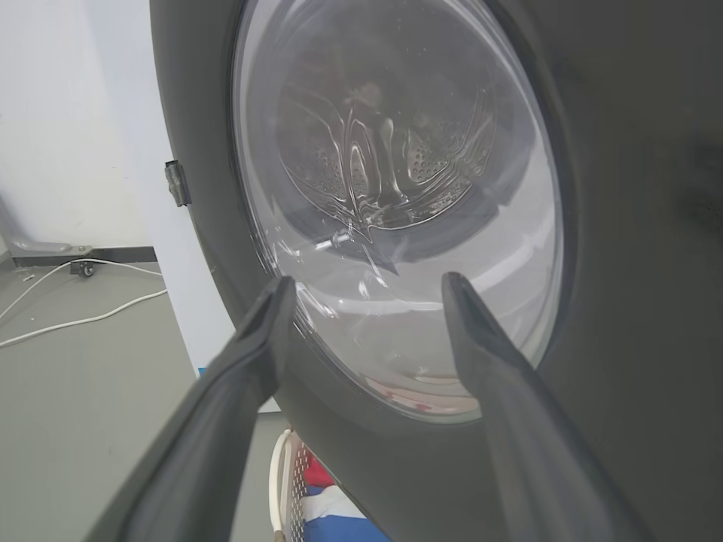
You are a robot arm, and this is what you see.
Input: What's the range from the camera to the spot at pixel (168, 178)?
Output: around 400 millimetres
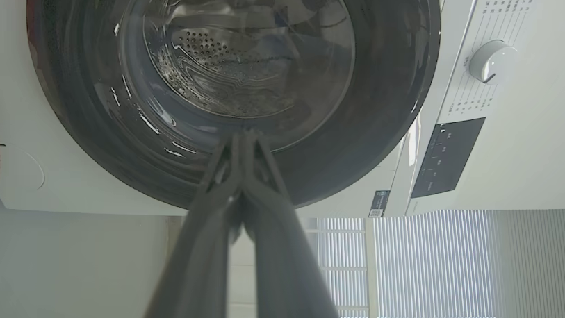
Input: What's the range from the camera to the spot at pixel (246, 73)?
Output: around 495 millimetres
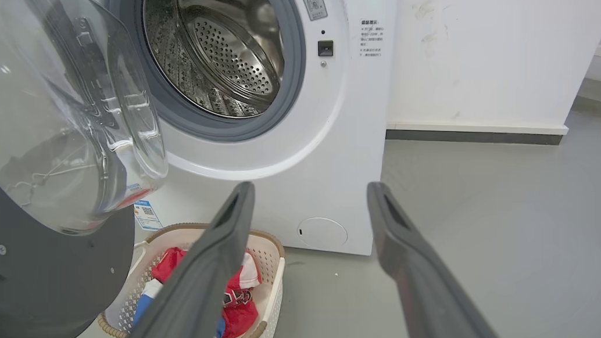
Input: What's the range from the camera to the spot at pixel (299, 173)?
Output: around 549 millimetres
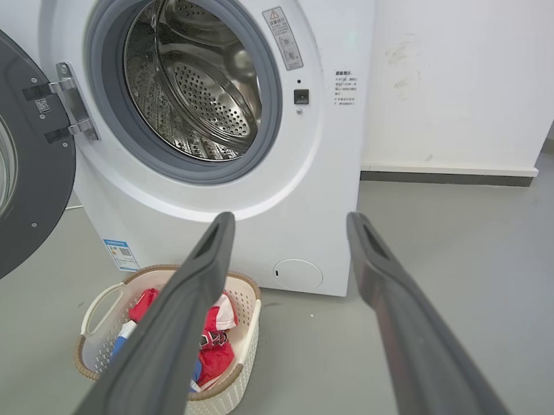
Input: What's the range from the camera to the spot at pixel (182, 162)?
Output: around 592 millimetres
